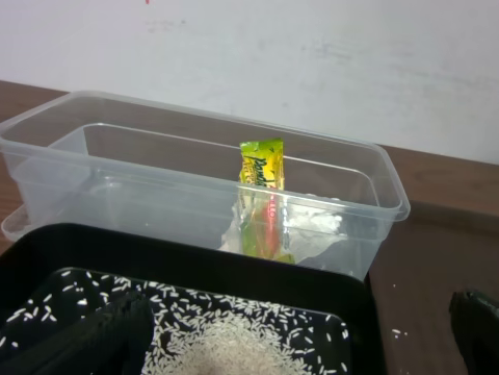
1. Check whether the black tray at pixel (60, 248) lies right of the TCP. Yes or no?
No.
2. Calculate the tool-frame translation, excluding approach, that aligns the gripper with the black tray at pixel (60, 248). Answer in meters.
Aligning the claw with the black tray at pixel (60, 248) in the gripper's frame takes 0.188 meters left and 0.086 meters down.
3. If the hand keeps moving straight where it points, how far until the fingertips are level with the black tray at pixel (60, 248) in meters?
Along the tool axis, the black tray at pixel (60, 248) sits beyond the tool tip by 0.144 meters.
